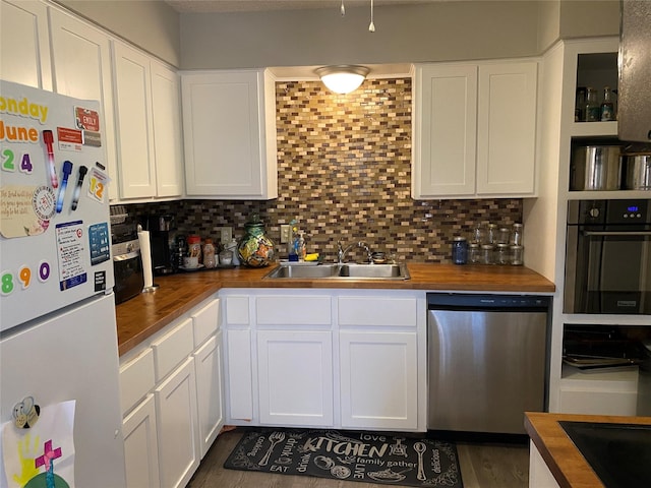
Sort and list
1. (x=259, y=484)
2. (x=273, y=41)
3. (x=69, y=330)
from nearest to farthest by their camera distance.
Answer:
(x=69, y=330) → (x=259, y=484) → (x=273, y=41)

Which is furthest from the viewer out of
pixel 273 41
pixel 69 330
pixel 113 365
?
pixel 273 41

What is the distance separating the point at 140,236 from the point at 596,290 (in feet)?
7.53

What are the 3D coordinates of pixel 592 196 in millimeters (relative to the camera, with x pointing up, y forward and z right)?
(233, 2348, 1315)

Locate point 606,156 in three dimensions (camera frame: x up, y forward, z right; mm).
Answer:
(435, 2357, 1391)

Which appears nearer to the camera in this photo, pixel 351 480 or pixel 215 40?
pixel 351 480

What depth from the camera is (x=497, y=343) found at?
247 centimetres

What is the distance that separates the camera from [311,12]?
2664mm

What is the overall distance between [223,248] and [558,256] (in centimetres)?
200

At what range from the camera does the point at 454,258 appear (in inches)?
118

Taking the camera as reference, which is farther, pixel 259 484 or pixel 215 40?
pixel 215 40

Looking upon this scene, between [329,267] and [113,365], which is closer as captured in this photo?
[113,365]

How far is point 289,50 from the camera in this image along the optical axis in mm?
2707

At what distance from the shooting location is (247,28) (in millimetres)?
2717

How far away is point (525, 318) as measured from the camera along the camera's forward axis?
2436mm

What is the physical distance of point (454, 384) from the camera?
99.9 inches

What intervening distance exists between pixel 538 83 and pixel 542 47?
0.18 meters

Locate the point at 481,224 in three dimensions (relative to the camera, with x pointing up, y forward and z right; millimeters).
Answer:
(125, 3010, 986)

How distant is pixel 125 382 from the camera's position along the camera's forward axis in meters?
1.59

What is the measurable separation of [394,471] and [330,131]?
2008 mm

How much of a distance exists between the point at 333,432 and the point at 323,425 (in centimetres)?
9

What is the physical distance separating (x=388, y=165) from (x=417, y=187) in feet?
1.31

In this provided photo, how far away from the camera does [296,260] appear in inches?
122
